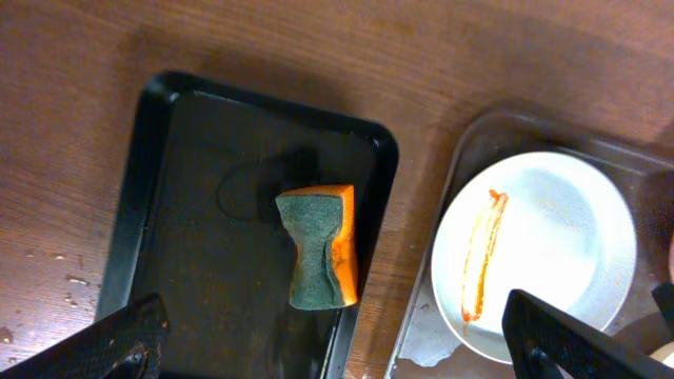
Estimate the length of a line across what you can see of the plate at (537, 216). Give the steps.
Real size ~ 18.8 cm
Edge pixels: (432, 288), (630, 216)
Apparent size = sqrt((630 - 432)**2 + (288 - 216)**2) = 211 px
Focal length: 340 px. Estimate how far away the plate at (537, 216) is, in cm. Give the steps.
Depth = focal length * real size / apparent size = 340 * 18.8 / 211 = 30.3 cm
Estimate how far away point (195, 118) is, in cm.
27.8
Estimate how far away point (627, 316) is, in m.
0.331
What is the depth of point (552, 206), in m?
0.312
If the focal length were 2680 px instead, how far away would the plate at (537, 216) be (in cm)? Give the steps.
Depth = focal length * real size / apparent size = 2680 * 18.8 / 211 = 238.8 cm
